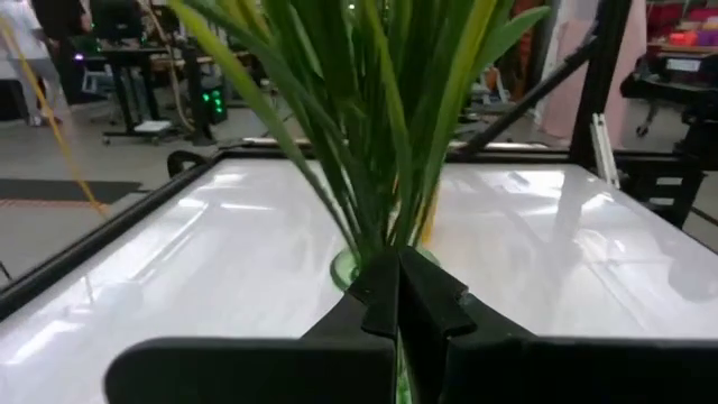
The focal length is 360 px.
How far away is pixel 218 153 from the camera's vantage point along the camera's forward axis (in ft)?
2.48

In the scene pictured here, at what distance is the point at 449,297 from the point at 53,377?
0.34 metres

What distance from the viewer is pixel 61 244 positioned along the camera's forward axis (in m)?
2.19

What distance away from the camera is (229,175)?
676mm

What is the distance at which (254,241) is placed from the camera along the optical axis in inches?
18.08

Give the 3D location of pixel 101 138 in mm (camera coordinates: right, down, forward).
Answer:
(-3163, -817, 4364)

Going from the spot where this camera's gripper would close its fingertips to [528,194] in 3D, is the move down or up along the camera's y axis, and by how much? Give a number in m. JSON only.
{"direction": "up", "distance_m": 0.037}

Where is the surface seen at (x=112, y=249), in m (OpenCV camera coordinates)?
(-0.306, 0.053, 0.441)

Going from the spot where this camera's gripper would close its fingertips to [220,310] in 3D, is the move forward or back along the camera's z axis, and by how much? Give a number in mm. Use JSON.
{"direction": "forward", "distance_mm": 234}

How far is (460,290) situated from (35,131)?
6271 mm

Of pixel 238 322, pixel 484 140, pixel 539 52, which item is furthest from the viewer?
pixel 539 52

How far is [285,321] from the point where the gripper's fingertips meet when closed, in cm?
25.1

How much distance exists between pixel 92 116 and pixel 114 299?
232.03 inches

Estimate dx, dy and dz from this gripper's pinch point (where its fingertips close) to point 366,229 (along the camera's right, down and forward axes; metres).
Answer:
(-0.009, -0.011, 0.016)

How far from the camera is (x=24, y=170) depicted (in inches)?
130.56

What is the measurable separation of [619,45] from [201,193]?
765 millimetres

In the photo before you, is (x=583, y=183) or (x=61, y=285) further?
(x=583, y=183)

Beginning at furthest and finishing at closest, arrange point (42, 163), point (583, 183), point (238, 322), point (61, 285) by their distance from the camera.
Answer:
point (42, 163)
point (583, 183)
point (61, 285)
point (238, 322)

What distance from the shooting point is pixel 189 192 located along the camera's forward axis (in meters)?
0.60

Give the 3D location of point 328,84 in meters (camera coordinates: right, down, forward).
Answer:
(-0.010, -0.035, 0.106)

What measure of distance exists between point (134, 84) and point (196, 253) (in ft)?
15.83

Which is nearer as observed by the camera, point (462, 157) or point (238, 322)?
point (238, 322)

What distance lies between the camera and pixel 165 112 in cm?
468.3

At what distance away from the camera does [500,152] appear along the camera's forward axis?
76.5cm

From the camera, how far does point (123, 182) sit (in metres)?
3.08

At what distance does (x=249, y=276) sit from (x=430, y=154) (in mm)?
325
